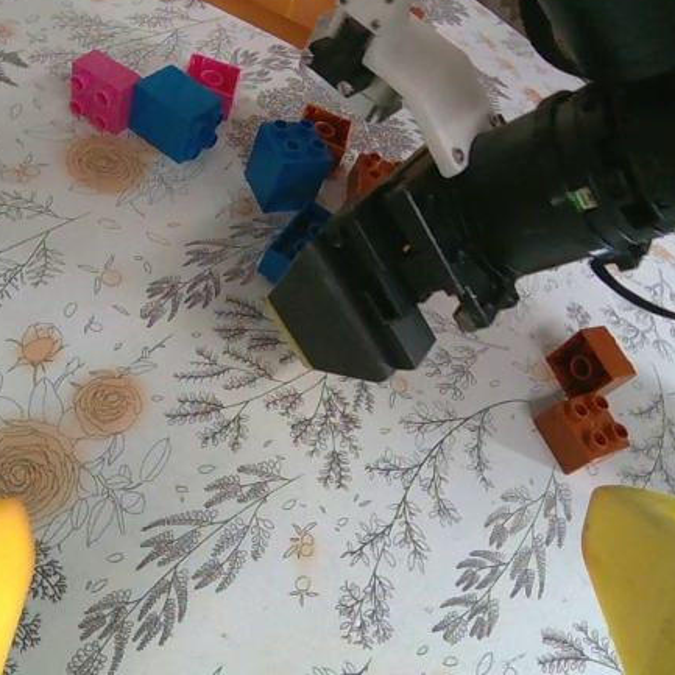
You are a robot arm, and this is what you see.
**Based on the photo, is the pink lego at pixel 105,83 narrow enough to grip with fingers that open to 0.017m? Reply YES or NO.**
NO

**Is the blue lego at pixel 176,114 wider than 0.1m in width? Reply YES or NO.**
NO

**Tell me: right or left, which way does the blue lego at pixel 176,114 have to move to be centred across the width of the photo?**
right

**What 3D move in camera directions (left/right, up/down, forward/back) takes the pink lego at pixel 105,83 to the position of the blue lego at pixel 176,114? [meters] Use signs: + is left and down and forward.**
[-0.037, +0.016, +0.004]

